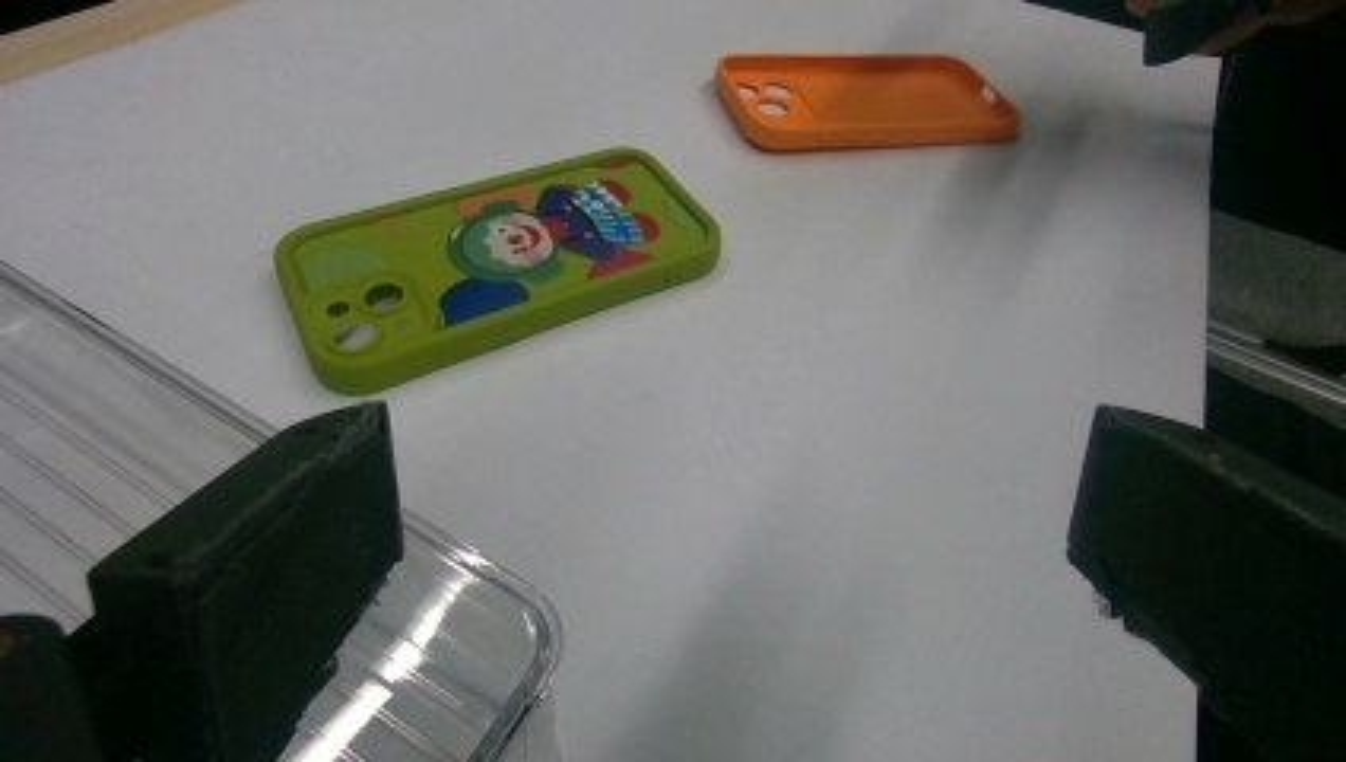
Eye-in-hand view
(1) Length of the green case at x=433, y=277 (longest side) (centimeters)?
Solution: About 15 centimeters
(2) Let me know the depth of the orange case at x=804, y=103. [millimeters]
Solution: About 360 millimeters
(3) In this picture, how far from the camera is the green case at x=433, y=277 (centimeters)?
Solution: About 24 centimeters
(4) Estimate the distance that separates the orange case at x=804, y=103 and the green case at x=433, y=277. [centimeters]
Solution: About 22 centimeters
